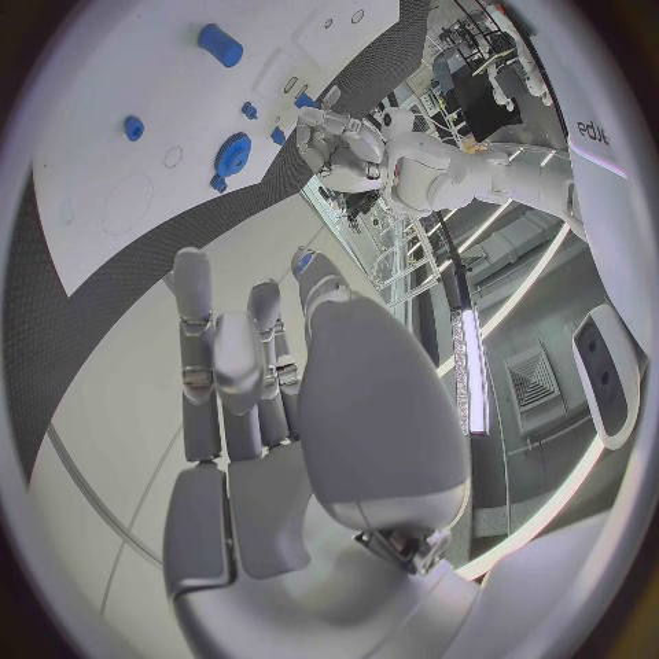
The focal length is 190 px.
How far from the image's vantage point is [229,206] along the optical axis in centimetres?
34.2

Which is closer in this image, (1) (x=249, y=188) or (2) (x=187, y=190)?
(2) (x=187, y=190)

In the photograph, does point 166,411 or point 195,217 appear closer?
point 195,217

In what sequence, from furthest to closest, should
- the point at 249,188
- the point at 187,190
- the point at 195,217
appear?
1. the point at 249,188
2. the point at 195,217
3. the point at 187,190

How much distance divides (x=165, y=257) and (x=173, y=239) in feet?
0.111

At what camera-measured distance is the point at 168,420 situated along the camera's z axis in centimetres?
85.2

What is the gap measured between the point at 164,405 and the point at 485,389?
1561 millimetres

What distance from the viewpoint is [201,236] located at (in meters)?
0.327

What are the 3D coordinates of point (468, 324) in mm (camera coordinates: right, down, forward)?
(540, -15, 564)

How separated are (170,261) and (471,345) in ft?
2.860

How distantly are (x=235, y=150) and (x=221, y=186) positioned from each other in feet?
0.162

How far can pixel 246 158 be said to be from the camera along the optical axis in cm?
21.7

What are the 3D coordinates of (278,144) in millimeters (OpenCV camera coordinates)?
(-87, -286, 285)

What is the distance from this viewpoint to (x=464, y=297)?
1.980 feet

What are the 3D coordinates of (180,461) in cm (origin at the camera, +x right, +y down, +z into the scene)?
(-90.6, 67.4, 86.0)

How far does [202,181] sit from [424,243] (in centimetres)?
161.2

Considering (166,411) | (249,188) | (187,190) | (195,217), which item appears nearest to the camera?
(187,190)

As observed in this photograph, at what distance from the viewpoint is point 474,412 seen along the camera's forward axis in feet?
1.505

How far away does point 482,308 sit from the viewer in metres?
2.546

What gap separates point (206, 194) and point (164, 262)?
0.129m

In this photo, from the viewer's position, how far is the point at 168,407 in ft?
2.843

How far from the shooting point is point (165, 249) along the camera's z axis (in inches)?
9.13
